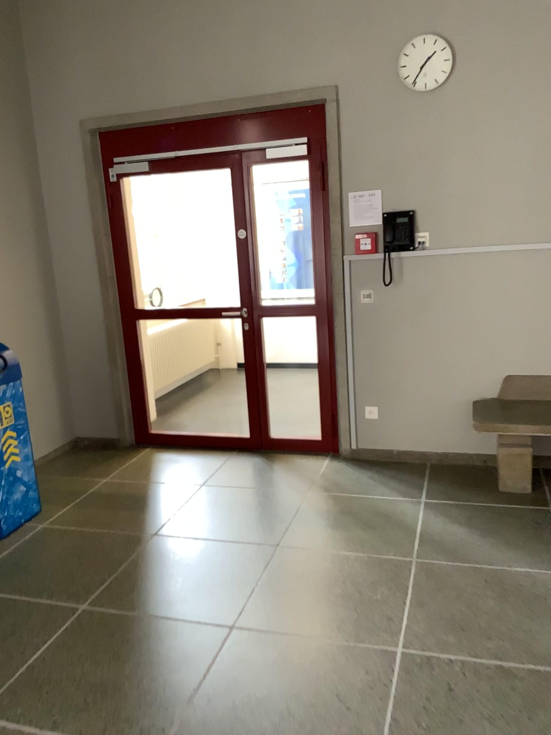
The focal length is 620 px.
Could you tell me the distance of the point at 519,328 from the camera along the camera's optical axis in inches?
153

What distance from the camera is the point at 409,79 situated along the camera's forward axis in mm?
3745

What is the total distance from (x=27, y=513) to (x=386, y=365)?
2.45 m

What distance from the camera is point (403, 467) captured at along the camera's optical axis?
4196 mm

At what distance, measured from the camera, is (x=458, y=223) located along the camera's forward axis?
3.87 metres

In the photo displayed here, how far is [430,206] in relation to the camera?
3.90 metres

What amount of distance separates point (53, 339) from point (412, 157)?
3012 millimetres

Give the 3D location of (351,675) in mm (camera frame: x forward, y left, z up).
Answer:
(2283, -279, -1128)

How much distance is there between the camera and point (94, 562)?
10.4 feet

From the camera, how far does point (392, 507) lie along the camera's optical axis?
11.8 feet

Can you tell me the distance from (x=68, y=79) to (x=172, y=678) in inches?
158

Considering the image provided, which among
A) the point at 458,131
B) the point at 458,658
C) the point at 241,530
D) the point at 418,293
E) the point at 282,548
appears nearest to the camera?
the point at 458,658

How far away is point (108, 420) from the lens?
496cm

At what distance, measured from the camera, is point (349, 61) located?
3.83m

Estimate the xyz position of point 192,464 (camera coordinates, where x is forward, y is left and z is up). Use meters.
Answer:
(4.50, 0.60, -0.70)

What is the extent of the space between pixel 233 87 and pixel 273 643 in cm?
337

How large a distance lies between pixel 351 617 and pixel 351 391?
1.94m

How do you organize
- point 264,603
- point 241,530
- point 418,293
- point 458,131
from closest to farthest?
point 264,603 → point 241,530 → point 458,131 → point 418,293

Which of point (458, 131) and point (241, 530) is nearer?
point (241, 530)

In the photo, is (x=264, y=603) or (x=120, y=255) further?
(x=120, y=255)

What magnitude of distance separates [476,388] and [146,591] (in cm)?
241

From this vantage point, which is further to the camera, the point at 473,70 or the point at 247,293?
the point at 247,293

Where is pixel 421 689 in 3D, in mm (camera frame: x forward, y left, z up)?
(2193, -513, -1134)
